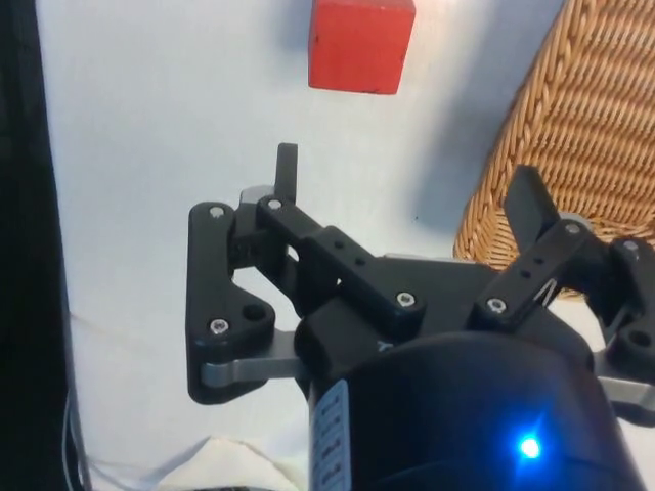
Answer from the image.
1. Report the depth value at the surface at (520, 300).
Approximately 138 mm
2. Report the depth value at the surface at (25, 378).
Approximately 1041 mm
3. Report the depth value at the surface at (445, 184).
Approximately 450 mm
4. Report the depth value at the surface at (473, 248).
Approximately 408 mm
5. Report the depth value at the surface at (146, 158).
Approximately 431 mm
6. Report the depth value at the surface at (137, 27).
Approximately 368 mm
